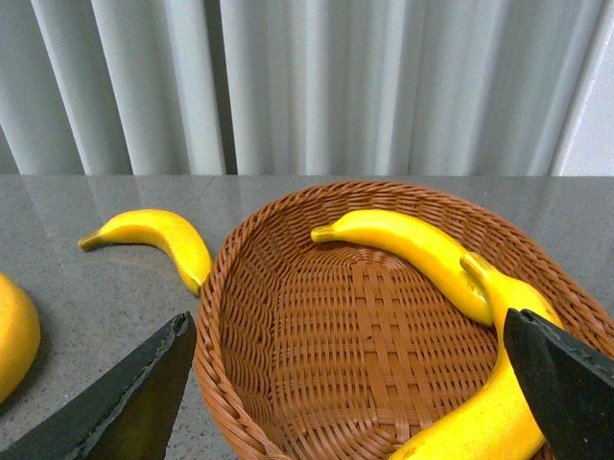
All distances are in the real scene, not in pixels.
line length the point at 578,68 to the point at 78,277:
71.2 centimeters
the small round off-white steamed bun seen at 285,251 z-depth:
not in this picture
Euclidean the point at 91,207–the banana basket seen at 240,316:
36.7 centimeters
